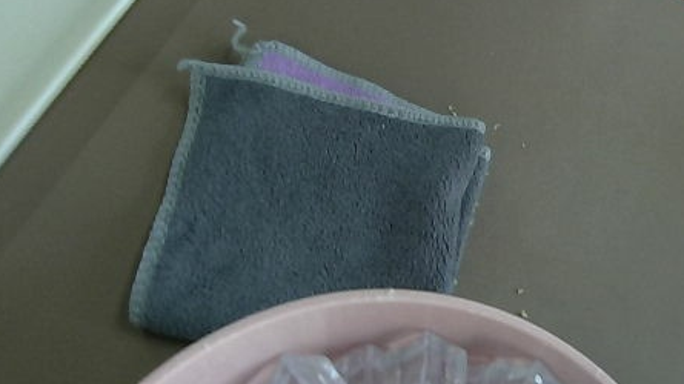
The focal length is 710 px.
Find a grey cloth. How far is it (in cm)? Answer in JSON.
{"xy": [306, 189], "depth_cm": 30.1}
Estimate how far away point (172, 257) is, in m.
0.280
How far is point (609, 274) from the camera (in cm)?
33.1
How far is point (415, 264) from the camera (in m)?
0.298
